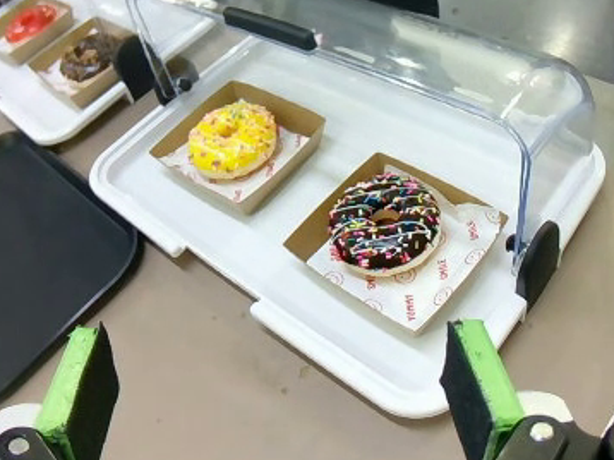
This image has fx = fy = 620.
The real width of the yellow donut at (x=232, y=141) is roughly 0.092 m.
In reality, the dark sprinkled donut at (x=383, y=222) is 0.092 m wide.
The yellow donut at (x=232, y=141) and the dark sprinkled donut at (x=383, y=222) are 0.181 m apart.
